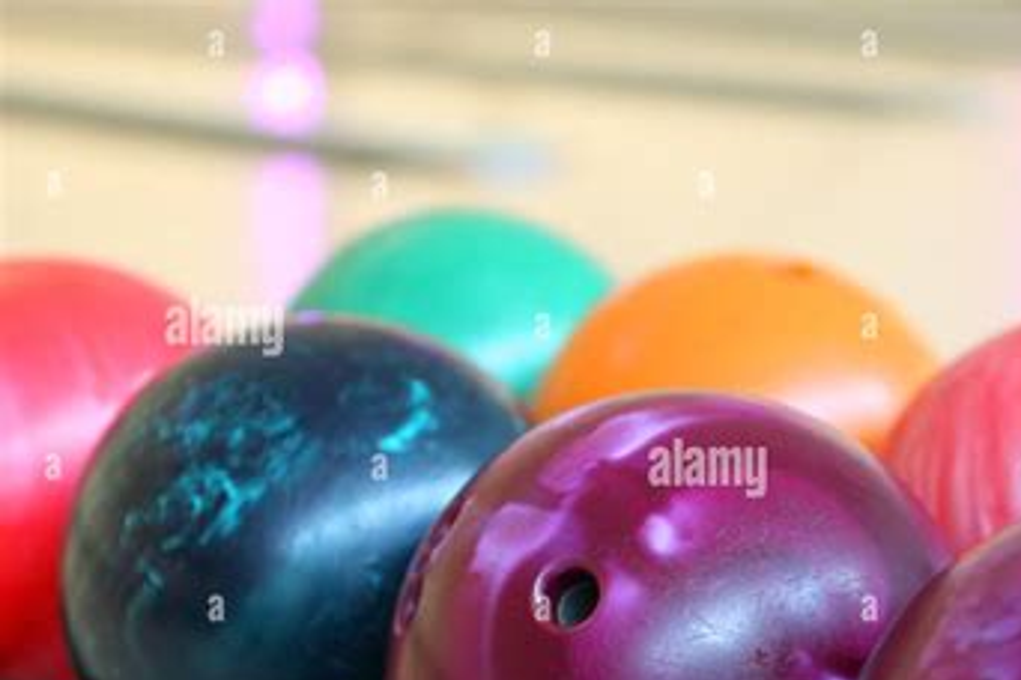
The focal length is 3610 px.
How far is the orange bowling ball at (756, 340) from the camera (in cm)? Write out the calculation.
Edges: (571, 335), (934, 365)
Physical size ≈ 17.2 cm
Size in pixels = √((934 − 571)² + (365 − 335)²) = 364 px
Distance = focal length × physical size ÷ size in pixels = 3610 × 17.2 ÷ 364 = 170.6 cm
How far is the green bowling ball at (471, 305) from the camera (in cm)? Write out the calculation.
Edges: (290, 307), (613, 281)
Physical size ≈ 16.9 cm
Size in pixels = √((613 − 290)² + (307 − 281)²) = 324 px
Distance = focal length × physical size ÷ size in pixels = 3610 × 16.9 ÷ 324 = 188.3 cm
